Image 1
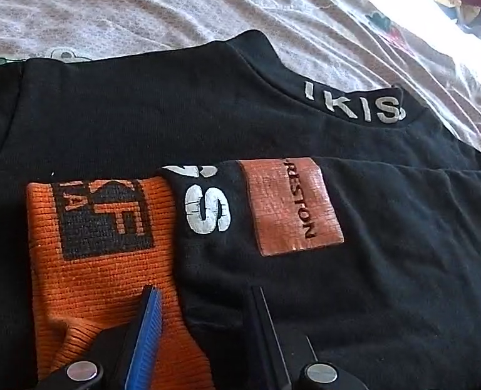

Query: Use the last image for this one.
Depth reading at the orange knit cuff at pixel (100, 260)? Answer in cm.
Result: 10.8 centimeters
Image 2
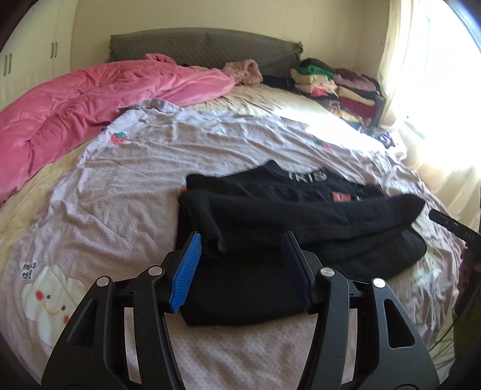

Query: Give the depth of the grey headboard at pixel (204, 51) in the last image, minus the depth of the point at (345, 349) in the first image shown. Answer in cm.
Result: 134.5 centimeters
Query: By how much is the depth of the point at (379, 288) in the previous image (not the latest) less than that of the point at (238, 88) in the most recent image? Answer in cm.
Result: 111.6 centimeters
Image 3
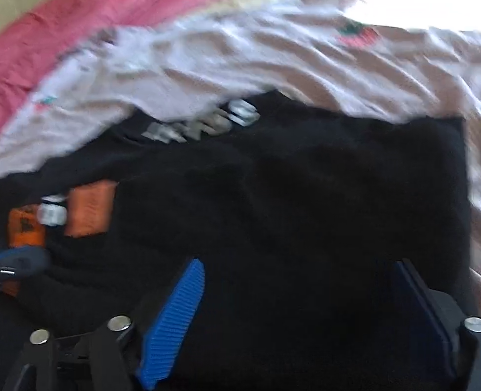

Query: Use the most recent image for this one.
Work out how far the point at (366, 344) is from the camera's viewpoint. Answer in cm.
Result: 10.4 centimeters
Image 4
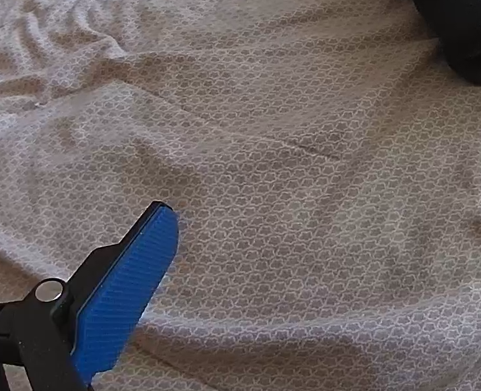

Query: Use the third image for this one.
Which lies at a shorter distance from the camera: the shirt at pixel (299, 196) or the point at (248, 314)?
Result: the point at (248, 314)
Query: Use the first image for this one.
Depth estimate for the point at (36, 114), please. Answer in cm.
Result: 13.2 centimeters
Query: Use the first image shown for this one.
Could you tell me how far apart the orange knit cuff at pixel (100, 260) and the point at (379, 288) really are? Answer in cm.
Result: 11.5 centimeters
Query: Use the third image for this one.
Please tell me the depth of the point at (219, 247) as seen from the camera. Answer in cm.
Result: 16.3 centimeters
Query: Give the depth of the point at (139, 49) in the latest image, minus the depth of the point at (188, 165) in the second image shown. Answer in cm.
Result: -11.9 centimeters
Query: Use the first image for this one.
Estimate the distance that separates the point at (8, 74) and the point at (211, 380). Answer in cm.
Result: 14.4 centimeters
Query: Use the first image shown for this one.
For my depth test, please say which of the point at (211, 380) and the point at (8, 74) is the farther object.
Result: the point at (8, 74)
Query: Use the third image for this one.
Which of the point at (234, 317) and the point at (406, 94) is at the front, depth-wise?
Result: the point at (234, 317)
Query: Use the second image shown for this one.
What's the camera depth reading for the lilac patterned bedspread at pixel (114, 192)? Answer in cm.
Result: 24.3 centimeters
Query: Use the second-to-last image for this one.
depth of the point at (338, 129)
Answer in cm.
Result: 19.3 centimeters
